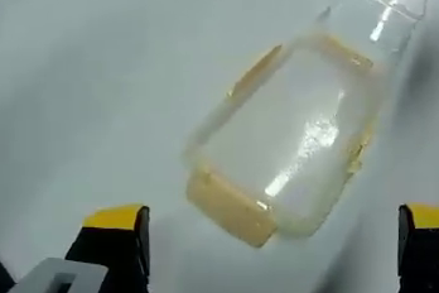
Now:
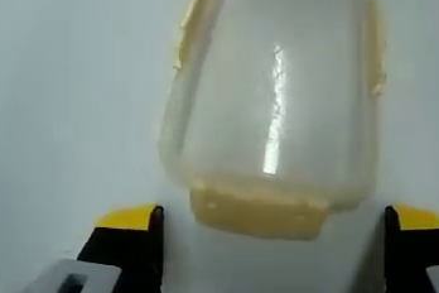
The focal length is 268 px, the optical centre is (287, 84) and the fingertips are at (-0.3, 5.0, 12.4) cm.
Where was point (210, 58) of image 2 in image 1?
[250, 102]
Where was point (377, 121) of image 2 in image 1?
[343, 191]
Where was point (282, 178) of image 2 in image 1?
[263, 194]
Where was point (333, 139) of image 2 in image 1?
[309, 187]
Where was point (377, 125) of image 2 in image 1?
[342, 193]
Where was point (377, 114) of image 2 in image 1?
[346, 186]
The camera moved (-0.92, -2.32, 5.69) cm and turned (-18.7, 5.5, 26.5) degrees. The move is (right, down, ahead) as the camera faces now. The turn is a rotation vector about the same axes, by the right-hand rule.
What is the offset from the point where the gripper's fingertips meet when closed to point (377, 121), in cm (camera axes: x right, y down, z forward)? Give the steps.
Match in image 1: (343, 191)
Lens distortion: too large to triangulate
Depth ≈ 14.0 cm
Right of the camera ≈ 5.0 cm
Down from the camera ≈ 2.1 cm
Offset = (right, down, depth) − fingertips = (5.0, 2.1, 14.0) − (-0.3, 5.0, 12.4) = (5.3, -2.9, 1.6) cm
Is that point where the fingertips would close? no
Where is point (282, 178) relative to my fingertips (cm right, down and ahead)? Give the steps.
Match in image 1: (263, 194)
Lens distortion: too large to triangulate
Depth ≈ 12.7 cm
Right of the camera ≈ -0.2 cm
Down from the camera ≈ 4.6 cm
Offset = (right, down, depth) − fingertips = (-0.2, 4.6, 12.7) − (-0.3, 5.0, 12.4) = (0.1, -0.4, 0.3) cm
Is that point where the fingertips would close? yes
